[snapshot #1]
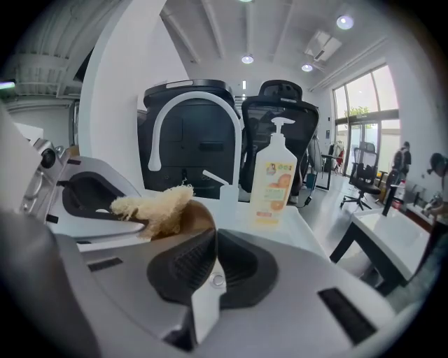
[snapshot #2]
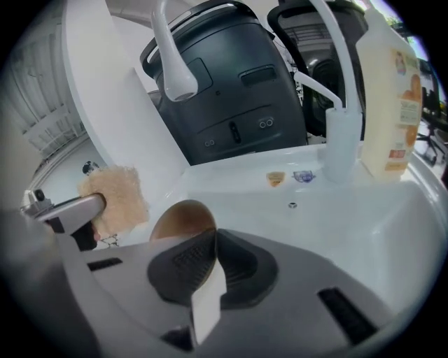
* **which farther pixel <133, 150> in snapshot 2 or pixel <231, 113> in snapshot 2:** pixel <231, 113> in snapshot 2
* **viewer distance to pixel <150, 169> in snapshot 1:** 214 millimetres
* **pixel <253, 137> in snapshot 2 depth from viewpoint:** 367 millimetres
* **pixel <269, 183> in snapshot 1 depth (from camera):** 245 millimetres
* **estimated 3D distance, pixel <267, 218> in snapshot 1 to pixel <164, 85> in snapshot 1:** 673 millimetres
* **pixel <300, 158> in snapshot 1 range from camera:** 604 millimetres
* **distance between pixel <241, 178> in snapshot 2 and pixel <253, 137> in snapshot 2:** 207 millimetres
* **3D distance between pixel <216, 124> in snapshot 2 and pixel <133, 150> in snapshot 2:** 303 millimetres
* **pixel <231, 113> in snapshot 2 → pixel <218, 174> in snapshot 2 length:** 225 millimetres
